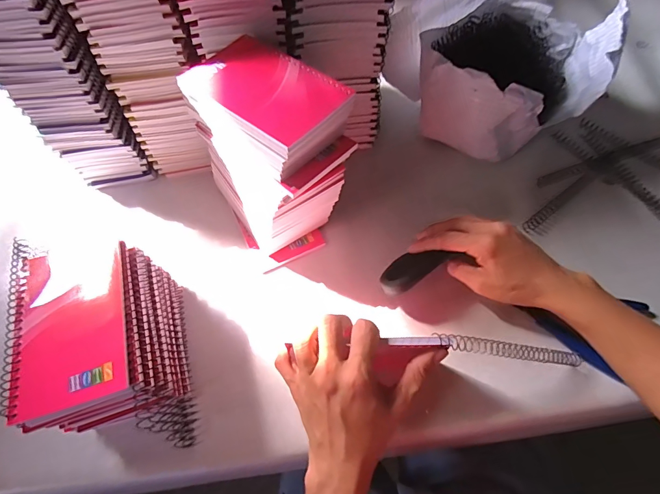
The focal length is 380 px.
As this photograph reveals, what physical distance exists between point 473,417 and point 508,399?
0.04 meters

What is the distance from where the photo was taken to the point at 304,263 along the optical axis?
1.396 feet

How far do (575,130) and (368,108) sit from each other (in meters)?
0.27

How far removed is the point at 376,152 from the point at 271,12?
0.21 meters

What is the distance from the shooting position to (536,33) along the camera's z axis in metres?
0.50

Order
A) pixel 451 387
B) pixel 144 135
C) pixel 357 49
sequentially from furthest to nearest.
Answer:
1. pixel 144 135
2. pixel 357 49
3. pixel 451 387

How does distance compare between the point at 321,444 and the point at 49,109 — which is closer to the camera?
the point at 321,444

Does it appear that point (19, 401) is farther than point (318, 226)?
No

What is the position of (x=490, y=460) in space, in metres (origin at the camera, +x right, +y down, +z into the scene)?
(0.175, 0.233, 0.425)

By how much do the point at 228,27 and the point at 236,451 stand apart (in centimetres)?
38.7

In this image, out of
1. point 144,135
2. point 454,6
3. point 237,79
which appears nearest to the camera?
point 237,79

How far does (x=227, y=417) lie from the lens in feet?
1.14

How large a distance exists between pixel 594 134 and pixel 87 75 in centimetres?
58.1

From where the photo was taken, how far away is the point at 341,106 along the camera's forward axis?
30.8 cm

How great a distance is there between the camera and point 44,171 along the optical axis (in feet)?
1.67

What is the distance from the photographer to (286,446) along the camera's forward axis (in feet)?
1.12

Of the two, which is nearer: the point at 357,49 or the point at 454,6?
the point at 357,49

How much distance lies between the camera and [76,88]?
373 mm

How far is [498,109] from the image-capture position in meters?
0.42

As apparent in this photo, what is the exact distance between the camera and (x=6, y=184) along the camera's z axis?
1.637ft

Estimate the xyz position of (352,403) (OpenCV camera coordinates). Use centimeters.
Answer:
(1.6, 11.4, 27.9)

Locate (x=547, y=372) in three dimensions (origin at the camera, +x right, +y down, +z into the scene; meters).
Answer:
(0.202, 0.117, 0.367)

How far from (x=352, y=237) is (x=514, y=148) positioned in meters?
0.22
